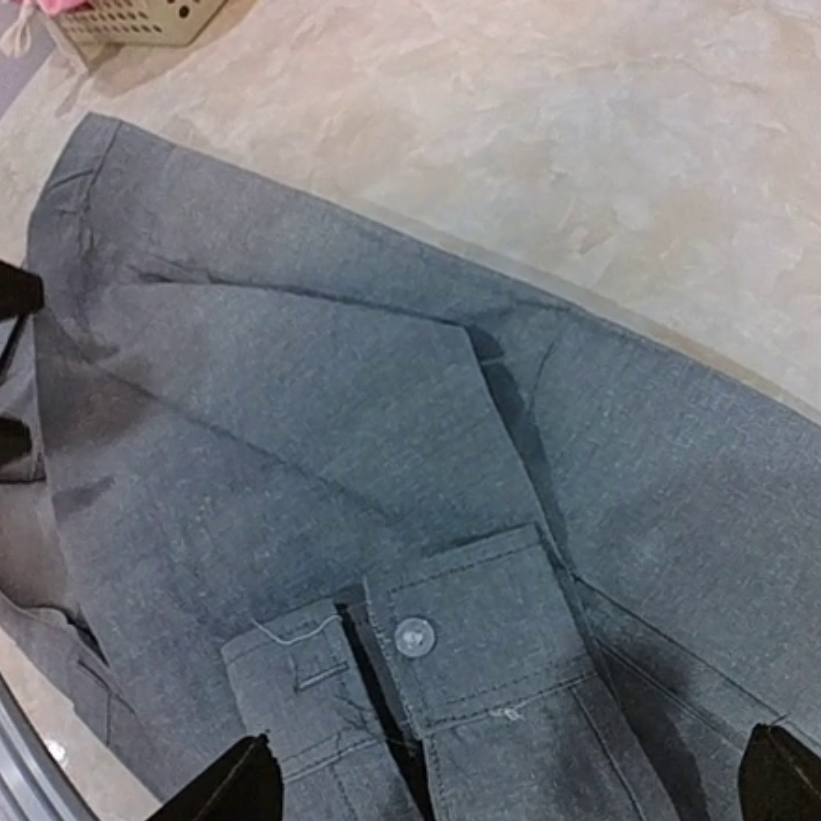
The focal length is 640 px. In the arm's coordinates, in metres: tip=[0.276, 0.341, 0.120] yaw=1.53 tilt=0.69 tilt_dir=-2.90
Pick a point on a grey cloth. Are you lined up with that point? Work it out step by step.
Grey cloth: pixel (616, 561)
Spot straight below the gripper: (575, 694)
Error right in the picture ~ 0.011 m
Error up in the picture ~ 0.038 m
Picture right, in the arm's axes = (cos(yaw), sin(yaw)) = (cos(1.53), sin(1.53)) = (0.041, 0.999)
Picture up, in the arm's axes = (-sin(yaw), cos(yaw)) = (-0.999, 0.041)
Move = error right * picture right + error up * picture up = 0.011 * (0.041, 0.999) + 0.038 * (-0.999, 0.041) = (-0.038, 0.013) m
New position = tip + move = (0.276, 0.341) + (-0.038, 0.013) = (0.238, 0.354) m
Length of the move = sqrt((-0.038)**2 + 0.013**2) = 0.040 m
Lined up (within 0.02 m)? 0.040 >= 0.02, so no
